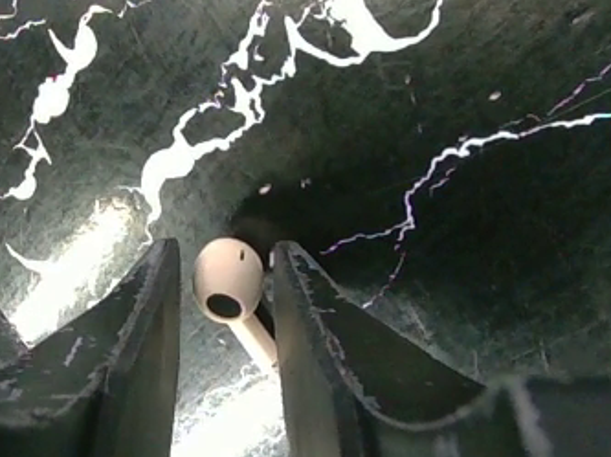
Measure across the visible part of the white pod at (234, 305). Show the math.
Physical span ≈ 1.2 cm
Edge pixels: (202, 310), (260, 302)
Span in pixels = √((260 - 202)² + (310 - 302)²) = 59 px
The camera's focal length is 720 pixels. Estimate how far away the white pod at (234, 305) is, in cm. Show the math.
Distance from the camera = focal length · physical span / span in pixels = 720 · 1.2 / 59 = 14.6 cm
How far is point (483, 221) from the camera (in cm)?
13.1
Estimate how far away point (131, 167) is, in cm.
16.5
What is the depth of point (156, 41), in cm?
15.3
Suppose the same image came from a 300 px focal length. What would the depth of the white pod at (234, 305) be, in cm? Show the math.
Distance from the camera = focal length · physical span / span in pixels = 300 · 1.2 / 59 = 6.1 cm
